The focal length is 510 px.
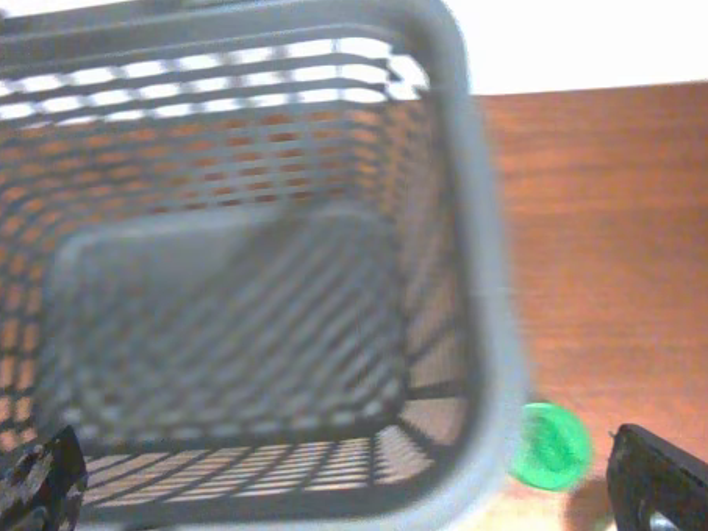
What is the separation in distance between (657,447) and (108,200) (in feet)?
1.671

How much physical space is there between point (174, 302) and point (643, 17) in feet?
1.704

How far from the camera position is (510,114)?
56.7cm

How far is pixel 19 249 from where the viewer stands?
48.1cm

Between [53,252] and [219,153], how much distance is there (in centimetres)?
21.9

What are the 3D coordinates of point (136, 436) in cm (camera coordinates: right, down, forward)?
(-20.2, 15.9, 46.8)

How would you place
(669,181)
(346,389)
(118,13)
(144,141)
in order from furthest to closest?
(669,181), (346,389), (144,141), (118,13)

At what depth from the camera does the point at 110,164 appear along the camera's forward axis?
0.438 metres

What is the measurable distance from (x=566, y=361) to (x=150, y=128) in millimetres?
425

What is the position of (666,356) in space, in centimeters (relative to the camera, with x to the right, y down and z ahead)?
(29.8, 8.7, 48.1)

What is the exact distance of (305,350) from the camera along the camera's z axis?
1.576ft

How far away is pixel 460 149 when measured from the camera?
0.249 metres

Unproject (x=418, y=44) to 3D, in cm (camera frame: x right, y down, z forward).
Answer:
(3.6, -12.4, 28.4)

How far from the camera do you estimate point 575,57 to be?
51.8 centimetres

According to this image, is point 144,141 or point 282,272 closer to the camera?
point 144,141

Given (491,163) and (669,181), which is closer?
(491,163)

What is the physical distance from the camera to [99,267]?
515 millimetres

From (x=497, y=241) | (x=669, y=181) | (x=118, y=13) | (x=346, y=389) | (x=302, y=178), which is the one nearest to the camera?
(x=497, y=241)

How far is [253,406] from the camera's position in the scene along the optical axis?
1.538 ft

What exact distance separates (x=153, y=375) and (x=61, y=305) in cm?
12.5

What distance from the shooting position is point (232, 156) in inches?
17.72

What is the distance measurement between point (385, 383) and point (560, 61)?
0.373 m
